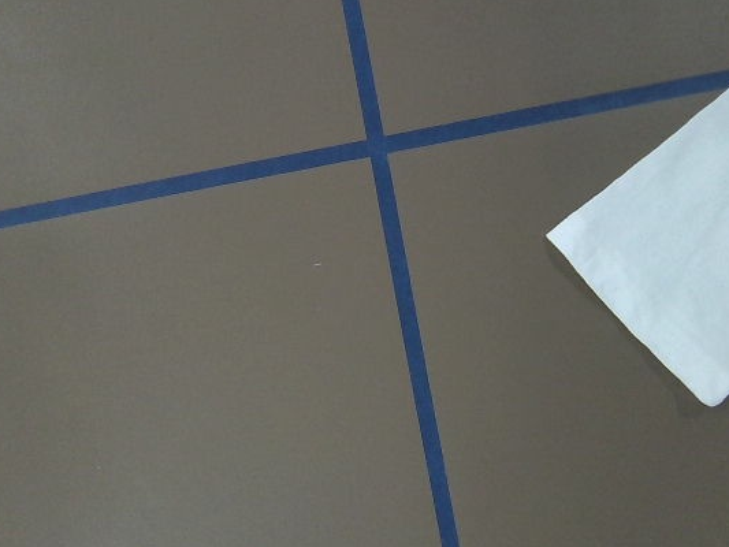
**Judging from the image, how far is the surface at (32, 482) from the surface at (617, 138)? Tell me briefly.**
Estimated: 39.2 cm.

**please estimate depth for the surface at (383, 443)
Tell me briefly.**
It's roughly 36.5 cm from the lens.

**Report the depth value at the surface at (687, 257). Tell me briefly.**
35.9 cm, roughly.

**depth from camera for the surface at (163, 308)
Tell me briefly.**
Close to 36.7 cm.

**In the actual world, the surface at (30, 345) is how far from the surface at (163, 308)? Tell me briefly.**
My estimate is 8.2 cm.

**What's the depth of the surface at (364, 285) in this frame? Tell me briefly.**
About 36.4 cm.

